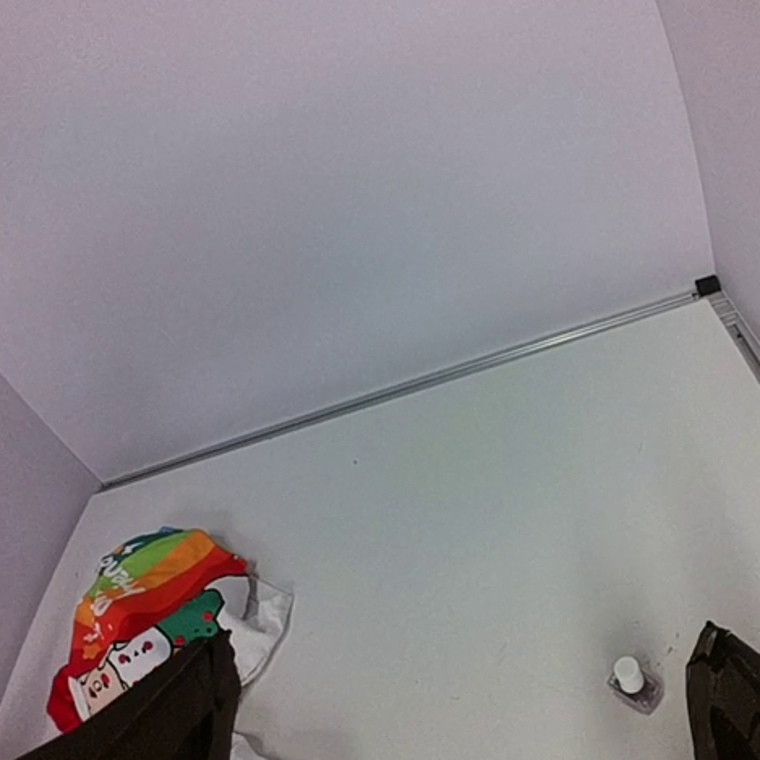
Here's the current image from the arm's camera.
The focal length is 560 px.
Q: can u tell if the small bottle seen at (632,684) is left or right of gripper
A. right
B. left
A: A
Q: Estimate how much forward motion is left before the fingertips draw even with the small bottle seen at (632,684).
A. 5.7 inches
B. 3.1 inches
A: A
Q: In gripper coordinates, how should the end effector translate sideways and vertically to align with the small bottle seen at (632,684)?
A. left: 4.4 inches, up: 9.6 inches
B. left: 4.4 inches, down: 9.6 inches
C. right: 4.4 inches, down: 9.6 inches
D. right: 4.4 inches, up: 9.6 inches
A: C
